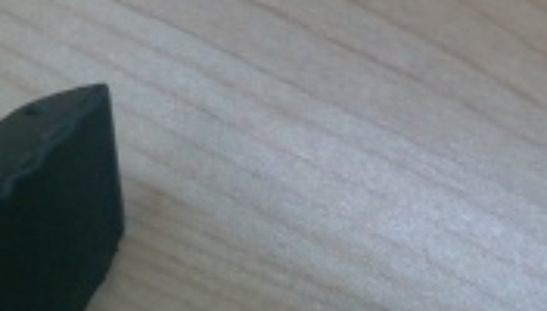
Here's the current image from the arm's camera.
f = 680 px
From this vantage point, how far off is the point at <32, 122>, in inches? 3.1
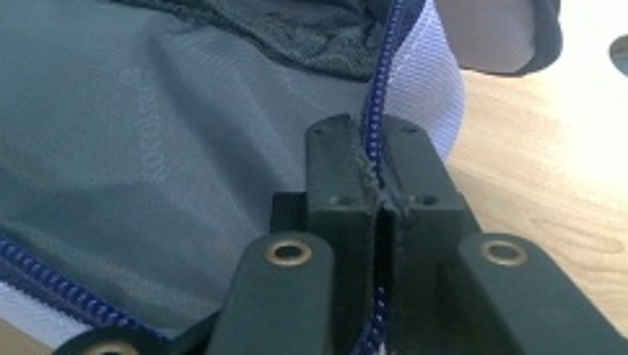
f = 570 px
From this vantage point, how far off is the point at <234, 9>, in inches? 6.1
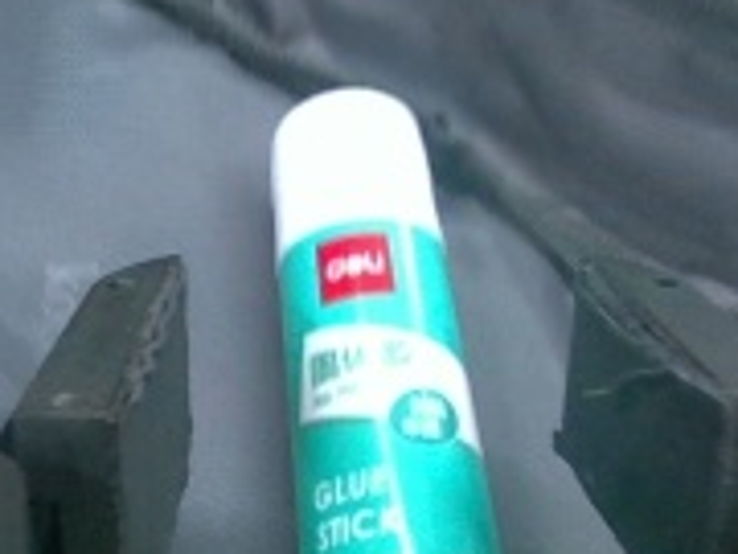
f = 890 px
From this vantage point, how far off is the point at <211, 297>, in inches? 5.9
